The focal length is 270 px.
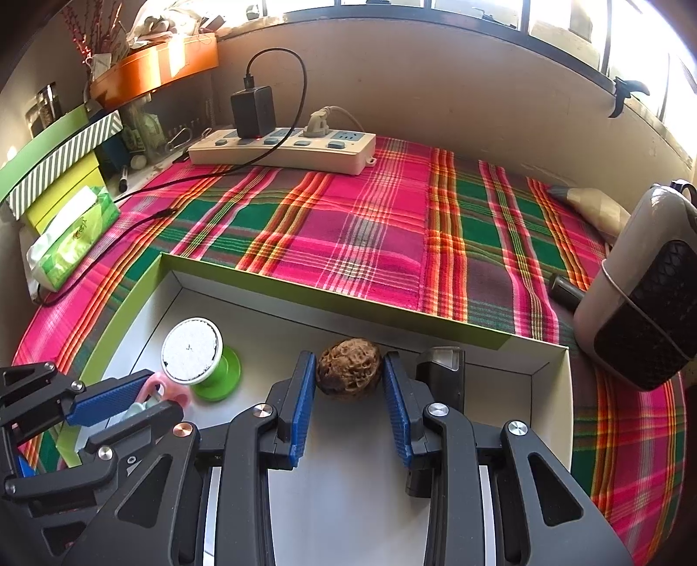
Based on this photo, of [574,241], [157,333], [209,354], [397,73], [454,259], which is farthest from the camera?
[397,73]

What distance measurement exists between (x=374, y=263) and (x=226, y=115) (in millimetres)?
468

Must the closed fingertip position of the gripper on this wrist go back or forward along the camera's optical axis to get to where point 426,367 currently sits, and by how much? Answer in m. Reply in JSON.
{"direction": "back", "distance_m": 0.019}

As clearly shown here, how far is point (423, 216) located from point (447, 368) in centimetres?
15.1

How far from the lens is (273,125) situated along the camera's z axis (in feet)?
0.961

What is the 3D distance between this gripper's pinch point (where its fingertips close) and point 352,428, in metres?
0.031

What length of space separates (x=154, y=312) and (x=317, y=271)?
0.114m

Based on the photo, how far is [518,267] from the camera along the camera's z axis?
7.23 inches

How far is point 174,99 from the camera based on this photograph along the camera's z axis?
29.9 centimetres

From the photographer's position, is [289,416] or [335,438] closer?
[289,416]

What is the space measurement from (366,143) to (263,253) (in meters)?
0.173

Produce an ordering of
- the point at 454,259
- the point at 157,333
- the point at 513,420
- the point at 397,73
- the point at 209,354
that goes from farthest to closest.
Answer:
the point at 397,73 → the point at 454,259 → the point at 157,333 → the point at 209,354 → the point at 513,420

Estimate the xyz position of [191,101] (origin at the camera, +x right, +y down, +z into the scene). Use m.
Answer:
(-0.284, -0.348, 0.334)

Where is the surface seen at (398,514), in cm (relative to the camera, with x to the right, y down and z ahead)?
(2.3, 10.0, 8.8)

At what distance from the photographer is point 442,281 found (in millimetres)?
172

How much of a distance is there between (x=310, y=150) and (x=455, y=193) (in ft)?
0.515

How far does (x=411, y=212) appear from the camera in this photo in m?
0.221

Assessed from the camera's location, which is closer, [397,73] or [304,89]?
[304,89]

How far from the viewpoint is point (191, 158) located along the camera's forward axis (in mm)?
301

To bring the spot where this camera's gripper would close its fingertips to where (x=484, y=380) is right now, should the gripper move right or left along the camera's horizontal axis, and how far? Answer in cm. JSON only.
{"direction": "right", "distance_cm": 7.3}

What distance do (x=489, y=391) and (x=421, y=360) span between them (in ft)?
0.157

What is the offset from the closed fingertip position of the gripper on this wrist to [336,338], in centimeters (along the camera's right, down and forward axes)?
(-0.7, -1.1, 1.2)

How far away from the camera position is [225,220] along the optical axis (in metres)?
0.215

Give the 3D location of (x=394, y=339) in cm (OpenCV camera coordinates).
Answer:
(2.4, 2.3, 13.0)

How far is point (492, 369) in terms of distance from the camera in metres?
0.127

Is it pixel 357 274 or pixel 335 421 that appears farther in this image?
pixel 357 274

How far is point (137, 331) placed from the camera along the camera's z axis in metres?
0.128
